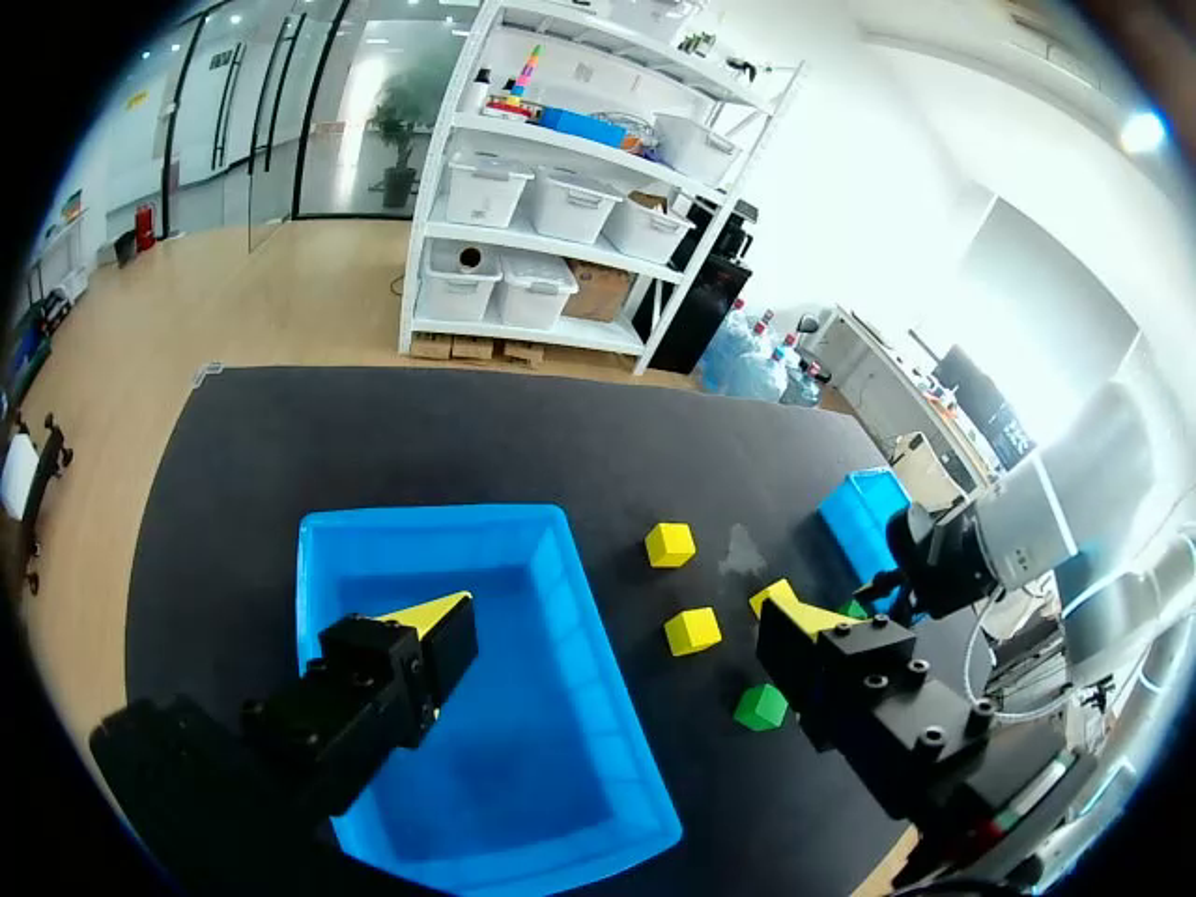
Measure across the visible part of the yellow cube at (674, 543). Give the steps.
True size ≈ 4.1 cm
Edges: (647, 550), (692, 539)
Apparent size = sqrt((692 - 647)^2 + (550 - 539)^2) = 46 px
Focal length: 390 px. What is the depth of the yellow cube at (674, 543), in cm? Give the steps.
Depth = focal length * true size / apparent size = 390 * 4.1 / 46 = 34.8 cm
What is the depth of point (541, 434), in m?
0.39
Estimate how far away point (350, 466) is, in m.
0.28
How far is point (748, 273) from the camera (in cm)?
163.7
